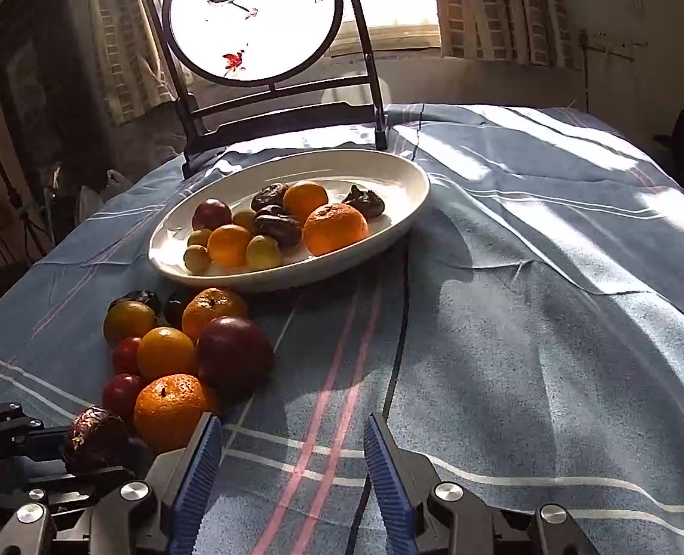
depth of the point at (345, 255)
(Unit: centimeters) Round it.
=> Roughly 23 cm.
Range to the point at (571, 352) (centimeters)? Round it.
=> Roughly 17 cm.
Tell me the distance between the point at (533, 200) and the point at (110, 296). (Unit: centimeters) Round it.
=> Roughly 43 cm.
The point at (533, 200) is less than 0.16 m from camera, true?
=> No.
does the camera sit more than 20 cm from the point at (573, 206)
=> Yes.
